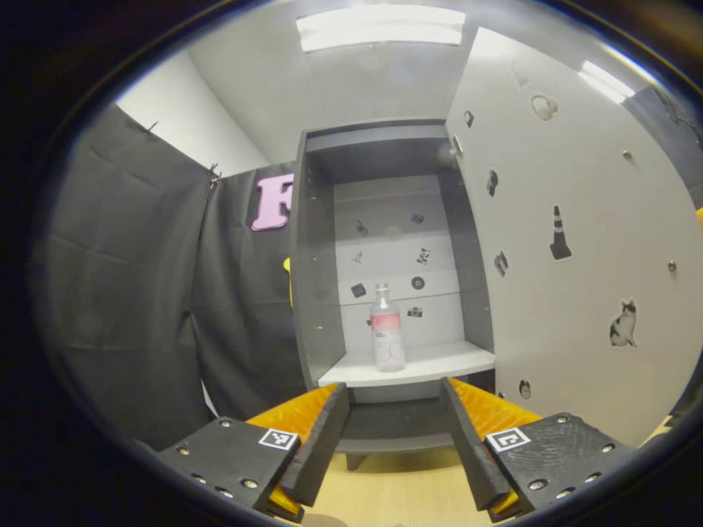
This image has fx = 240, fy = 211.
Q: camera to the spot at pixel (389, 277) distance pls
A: Along the camera's viewing axis, the spot at pixel (389, 277) is 717 millimetres out.
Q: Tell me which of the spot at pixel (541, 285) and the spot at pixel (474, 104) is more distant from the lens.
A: Of the two, the spot at pixel (541, 285) and the spot at pixel (474, 104), the farther is the spot at pixel (474, 104).
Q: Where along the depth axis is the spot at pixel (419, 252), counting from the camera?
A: The estimated depth of the spot at pixel (419, 252) from the camera is 714 millimetres.
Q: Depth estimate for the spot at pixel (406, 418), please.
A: The camera sees the spot at pixel (406, 418) at a depth of 490 millimetres.
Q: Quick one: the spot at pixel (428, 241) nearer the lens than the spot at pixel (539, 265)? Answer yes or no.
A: No.
